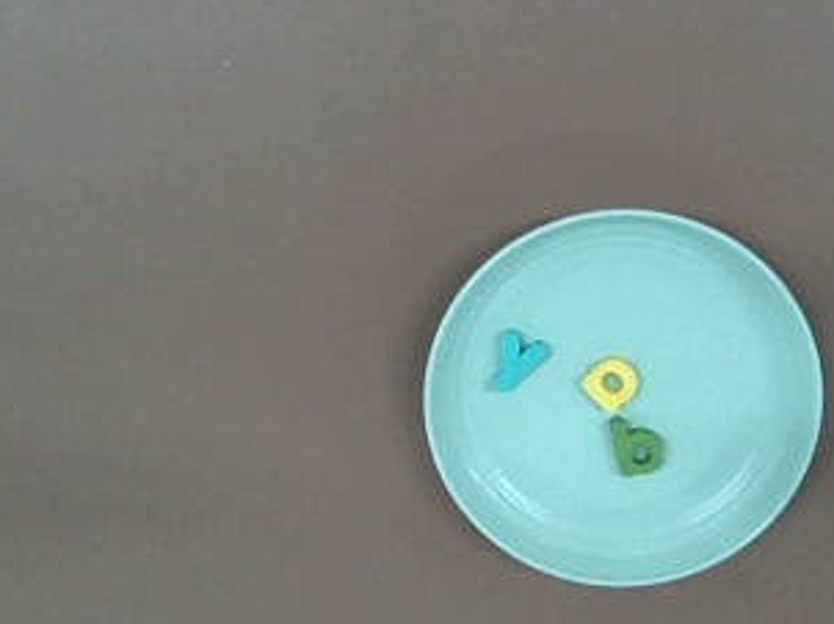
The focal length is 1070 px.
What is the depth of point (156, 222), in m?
0.544
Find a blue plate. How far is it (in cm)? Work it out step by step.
Location: (636, 476)
Endpoints: (426, 397), (821, 397)
Span in pixels = 821 − 426 = 395 px
Physical span ≈ 19.9 cm
Depth = focal length × physical span ÷ span in pixels = 1070 × 19.9 ÷ 395 = 53.9 cm
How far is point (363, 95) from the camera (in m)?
0.524
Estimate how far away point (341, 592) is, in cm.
59.8
